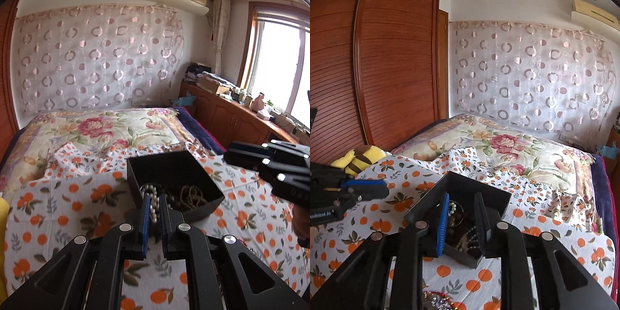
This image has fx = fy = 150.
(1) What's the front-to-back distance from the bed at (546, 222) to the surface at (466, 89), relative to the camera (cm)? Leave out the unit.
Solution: 182.6
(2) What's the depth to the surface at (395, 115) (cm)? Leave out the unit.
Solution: 93.9
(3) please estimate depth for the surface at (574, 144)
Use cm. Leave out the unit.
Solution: 156.0
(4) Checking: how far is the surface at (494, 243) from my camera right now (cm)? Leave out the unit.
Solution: 6.8
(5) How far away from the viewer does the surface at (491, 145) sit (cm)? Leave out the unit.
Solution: 104.5
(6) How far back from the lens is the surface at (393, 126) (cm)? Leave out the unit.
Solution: 95.5
